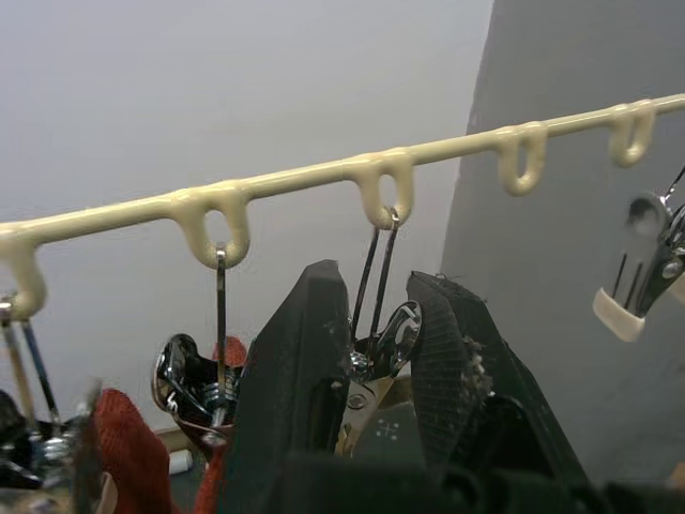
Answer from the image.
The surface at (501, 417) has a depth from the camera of 6.4 cm.
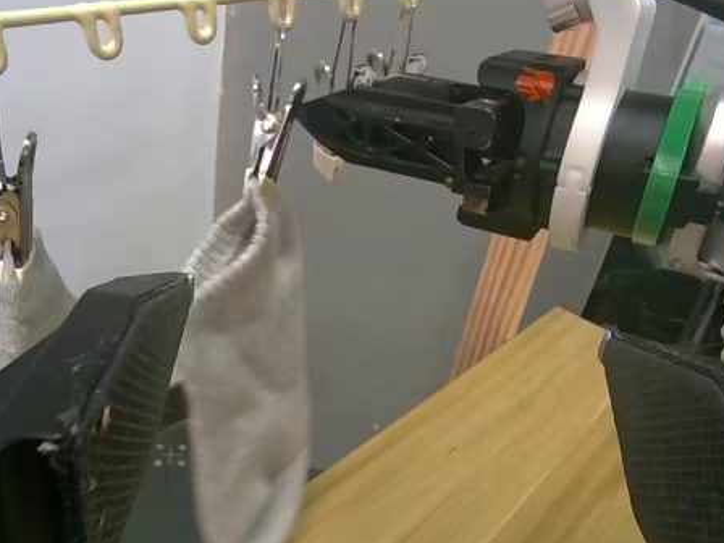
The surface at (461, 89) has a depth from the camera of 22.2 cm.
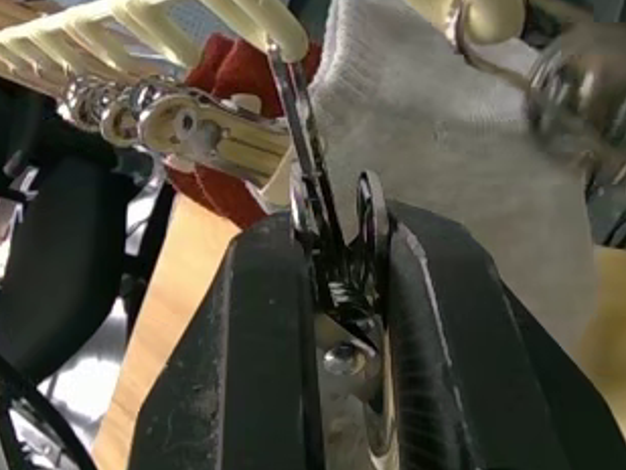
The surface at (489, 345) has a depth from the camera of 7.2 cm.
